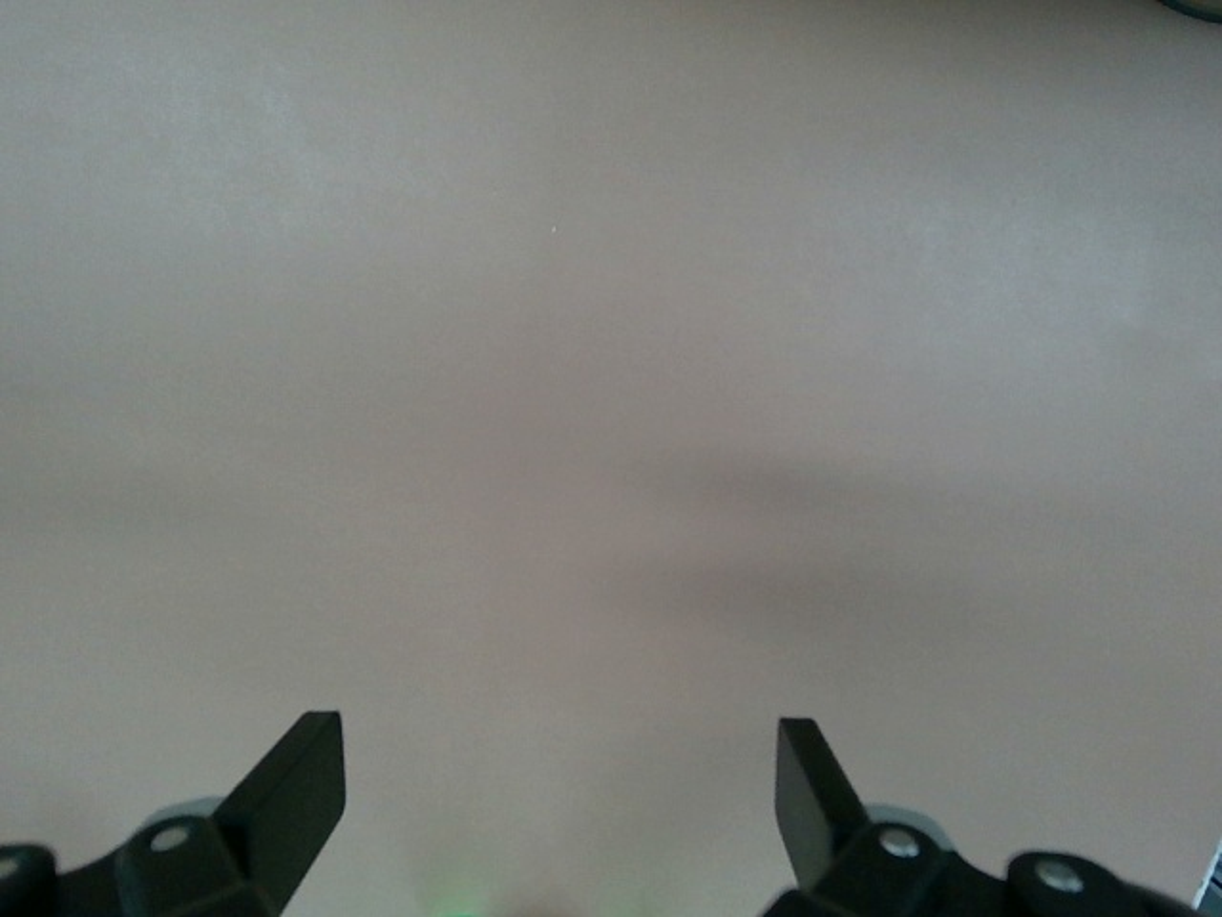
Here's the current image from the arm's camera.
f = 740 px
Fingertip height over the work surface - 16.8 inches
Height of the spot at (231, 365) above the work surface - 0.0 inches
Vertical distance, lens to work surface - 22.5 inches
